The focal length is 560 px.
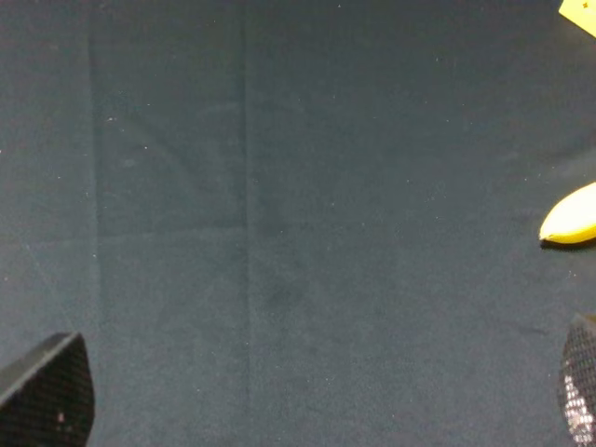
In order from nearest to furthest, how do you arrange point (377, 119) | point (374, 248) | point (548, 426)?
point (548, 426)
point (374, 248)
point (377, 119)

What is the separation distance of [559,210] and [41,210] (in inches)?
14.03

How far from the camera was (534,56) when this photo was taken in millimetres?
479

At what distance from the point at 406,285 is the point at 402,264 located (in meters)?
0.015

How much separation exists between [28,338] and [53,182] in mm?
117

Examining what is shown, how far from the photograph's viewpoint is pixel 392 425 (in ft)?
1.093

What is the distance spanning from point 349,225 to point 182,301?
0.412ft

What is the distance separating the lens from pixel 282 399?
340mm

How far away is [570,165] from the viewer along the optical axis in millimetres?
425

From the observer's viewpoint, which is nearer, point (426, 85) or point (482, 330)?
point (482, 330)

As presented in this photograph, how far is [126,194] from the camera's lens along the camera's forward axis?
0.409 metres

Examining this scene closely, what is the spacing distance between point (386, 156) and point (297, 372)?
0.176 meters

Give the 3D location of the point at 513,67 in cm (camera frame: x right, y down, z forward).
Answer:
(17.4, -13.2, 47.2)

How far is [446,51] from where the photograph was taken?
481mm

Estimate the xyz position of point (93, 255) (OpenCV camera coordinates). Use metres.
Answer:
(-0.142, 0.019, 0.385)

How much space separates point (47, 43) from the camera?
48.2 centimetres

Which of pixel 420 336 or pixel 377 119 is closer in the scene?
pixel 420 336

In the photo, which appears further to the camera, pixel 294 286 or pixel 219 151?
pixel 219 151

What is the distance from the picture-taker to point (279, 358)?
0.351 metres

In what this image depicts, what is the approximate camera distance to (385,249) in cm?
38.9

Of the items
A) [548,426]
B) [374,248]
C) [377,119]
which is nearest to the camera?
[548,426]

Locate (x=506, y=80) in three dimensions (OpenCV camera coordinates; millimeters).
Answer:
(166, -120, 465)

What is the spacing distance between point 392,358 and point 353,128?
18.2cm
